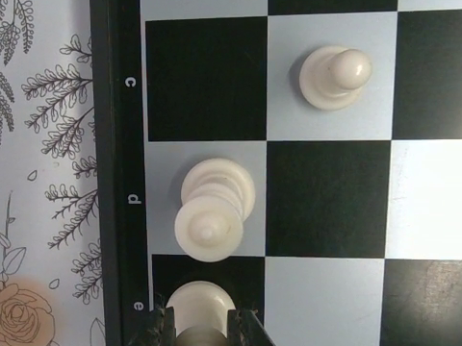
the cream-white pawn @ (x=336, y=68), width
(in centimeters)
About 1.5 cm.
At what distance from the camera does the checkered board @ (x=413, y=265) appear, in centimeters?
About 11.1 cm from the camera.
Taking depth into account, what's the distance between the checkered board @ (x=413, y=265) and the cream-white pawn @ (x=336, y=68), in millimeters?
Straight line: 59 mm.
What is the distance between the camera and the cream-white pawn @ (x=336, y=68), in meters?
0.087 m from the camera.
